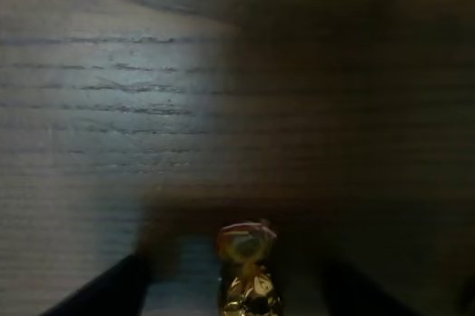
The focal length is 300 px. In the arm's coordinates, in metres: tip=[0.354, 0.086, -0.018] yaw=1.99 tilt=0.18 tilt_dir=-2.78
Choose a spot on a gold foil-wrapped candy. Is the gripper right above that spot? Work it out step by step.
Gold foil-wrapped candy: at (248, 281)
Spot straight below the gripper: (238, 257)
Gap right in the image ≈ 0.002 m
Gap up in the image ≈ 0.002 m
Image right, in the arm's axes = (cos(yaw), sin(yaw)) = (cos(1.99), sin(1.99)) = (-0.407, 0.913)
Image up, in the arm's axes = (-sin(yaw), cos(yaw)) = (-0.913, -0.407)
Move = gap right * image right + gap up * image up = 0.002 * (-0.407, 0.913) + 0.002 * (-0.913, -0.407) = (-0.003, 0.001) m
New position = tip + move = (0.354, 0.086) + (-0.003, 0.001) = (0.351, 0.087) m
Distance to move = sqrt((-0.003)^2 + 0.001^2) = 0.003 m
Lined up (within 0.02 m)? 0.003 < 0.02, so yes
